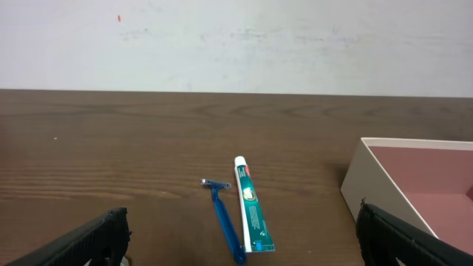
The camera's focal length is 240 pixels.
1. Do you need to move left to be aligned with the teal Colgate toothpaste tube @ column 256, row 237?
no
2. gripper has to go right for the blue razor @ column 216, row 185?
no
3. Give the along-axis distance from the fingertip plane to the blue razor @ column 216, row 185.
About 20cm.
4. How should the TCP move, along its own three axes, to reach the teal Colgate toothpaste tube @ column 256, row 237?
2cm to the right, 15cm down, 12cm forward.
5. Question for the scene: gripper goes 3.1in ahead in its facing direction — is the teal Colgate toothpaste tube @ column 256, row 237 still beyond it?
yes
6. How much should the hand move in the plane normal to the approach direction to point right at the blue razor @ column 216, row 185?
3cm to the left, 14cm down.
